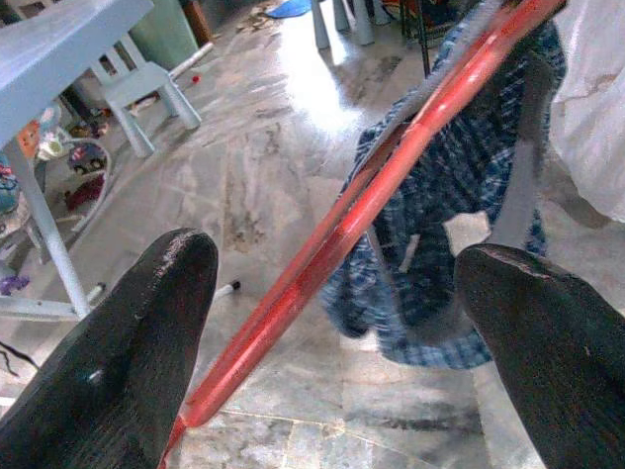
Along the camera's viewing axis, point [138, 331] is 6.3 cm out.
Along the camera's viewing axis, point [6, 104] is 45.9 cm out.
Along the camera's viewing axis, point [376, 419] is 81.0 cm out.
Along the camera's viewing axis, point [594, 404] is 6.1 cm out.
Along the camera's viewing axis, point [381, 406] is 82.4 cm out.
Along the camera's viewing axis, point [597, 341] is 6.1 cm out.
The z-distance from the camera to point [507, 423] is 74.5 cm.
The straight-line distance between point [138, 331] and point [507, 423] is 85.7 cm.
